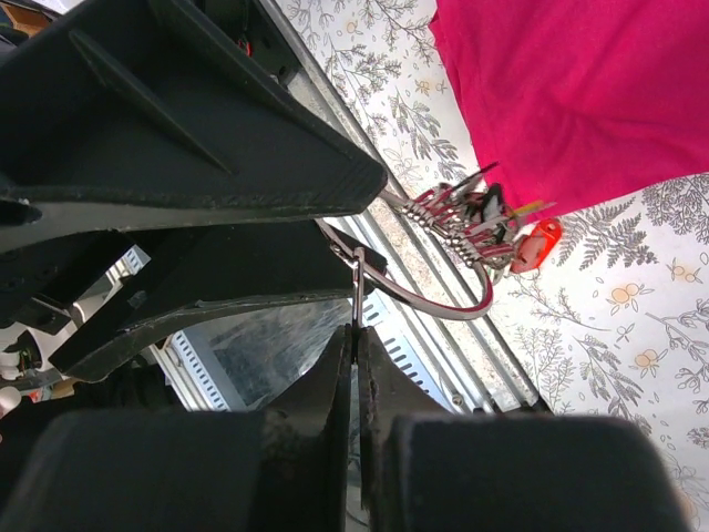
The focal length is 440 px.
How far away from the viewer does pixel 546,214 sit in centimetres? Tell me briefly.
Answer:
Around 35.0 cm.
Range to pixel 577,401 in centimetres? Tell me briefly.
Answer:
Roughly 39.1 cm.
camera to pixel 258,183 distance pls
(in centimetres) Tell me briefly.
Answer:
9.9 cm from the camera.
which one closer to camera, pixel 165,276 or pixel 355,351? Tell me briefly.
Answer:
That's pixel 355,351.
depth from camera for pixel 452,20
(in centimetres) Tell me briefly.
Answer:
The camera is 33.5 cm from pixel 452,20.
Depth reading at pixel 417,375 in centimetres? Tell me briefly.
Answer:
48.0 cm, roughly.
